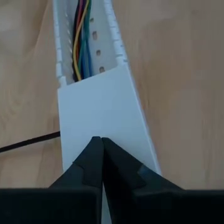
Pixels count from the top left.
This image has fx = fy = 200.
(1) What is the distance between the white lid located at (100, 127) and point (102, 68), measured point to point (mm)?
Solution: The distance is about 43 mm.
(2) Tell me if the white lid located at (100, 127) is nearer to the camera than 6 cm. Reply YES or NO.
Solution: NO.
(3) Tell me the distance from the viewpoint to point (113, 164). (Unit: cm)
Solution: 8.0 cm from the camera.
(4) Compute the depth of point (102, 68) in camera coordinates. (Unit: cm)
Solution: 13.2 cm.
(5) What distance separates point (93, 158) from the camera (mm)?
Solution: Around 80 mm.
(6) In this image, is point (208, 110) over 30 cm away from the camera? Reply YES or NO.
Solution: NO.
